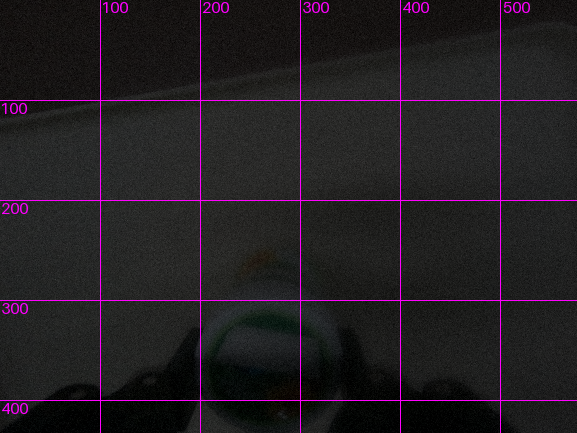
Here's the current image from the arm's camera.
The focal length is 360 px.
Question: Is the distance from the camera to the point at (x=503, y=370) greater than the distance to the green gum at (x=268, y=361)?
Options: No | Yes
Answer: Yes

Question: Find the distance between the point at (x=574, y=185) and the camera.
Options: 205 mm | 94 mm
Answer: 205 mm

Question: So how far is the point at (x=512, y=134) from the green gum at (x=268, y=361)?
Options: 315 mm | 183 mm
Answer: 183 mm

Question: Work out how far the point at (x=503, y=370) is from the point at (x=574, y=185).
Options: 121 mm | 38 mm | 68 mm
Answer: 121 mm

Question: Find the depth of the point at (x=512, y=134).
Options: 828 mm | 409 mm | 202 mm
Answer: 202 mm

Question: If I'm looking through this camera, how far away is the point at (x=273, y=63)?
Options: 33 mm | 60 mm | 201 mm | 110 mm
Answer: 201 mm

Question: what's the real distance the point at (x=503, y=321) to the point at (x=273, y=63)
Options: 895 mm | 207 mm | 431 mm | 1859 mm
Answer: 207 mm

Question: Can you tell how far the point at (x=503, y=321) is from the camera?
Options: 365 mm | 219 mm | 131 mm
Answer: 219 mm

